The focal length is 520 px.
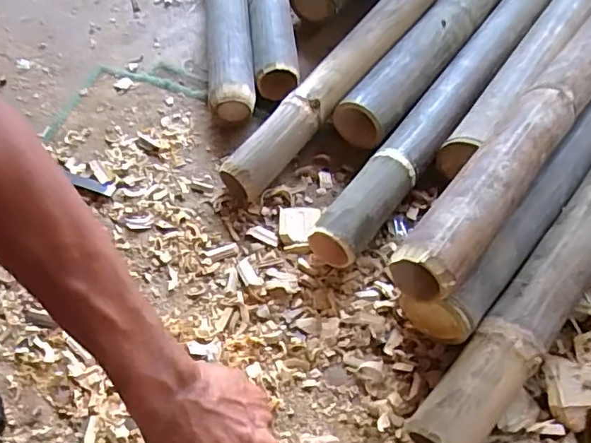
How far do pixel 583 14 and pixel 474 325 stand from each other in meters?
0.475

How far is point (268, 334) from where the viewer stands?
22.49 inches

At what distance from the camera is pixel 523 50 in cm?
75.3

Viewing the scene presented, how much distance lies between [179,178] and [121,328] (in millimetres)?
371

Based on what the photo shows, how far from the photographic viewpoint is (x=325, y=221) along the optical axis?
0.591m

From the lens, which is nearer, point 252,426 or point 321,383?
point 252,426

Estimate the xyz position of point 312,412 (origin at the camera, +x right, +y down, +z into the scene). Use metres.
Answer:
(0.013, 0.201, 0.538)

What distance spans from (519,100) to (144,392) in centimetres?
52.3

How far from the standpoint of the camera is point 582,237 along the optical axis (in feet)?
1.850

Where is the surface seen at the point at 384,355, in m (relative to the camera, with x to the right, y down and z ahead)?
(0.090, 0.147, 0.573)

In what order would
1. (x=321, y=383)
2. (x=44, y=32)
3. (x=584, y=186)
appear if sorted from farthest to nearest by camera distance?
1. (x=44, y=32)
2. (x=584, y=186)
3. (x=321, y=383)

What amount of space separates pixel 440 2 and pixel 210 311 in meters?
0.541

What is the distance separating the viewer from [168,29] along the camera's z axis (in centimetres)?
83.6

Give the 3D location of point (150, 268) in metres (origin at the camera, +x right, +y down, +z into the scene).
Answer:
(-0.177, 0.058, 0.604)

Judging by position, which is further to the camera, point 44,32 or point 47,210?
point 44,32

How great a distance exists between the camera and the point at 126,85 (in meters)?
0.756

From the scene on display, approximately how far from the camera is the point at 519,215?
576mm

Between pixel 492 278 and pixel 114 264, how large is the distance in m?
0.369

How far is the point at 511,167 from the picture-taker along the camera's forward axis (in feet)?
1.760

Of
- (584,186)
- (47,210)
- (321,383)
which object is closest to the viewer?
(47,210)

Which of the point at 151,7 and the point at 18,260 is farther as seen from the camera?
the point at 151,7

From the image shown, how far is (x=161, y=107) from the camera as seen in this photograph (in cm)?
73.9

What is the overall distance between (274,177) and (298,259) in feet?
0.370
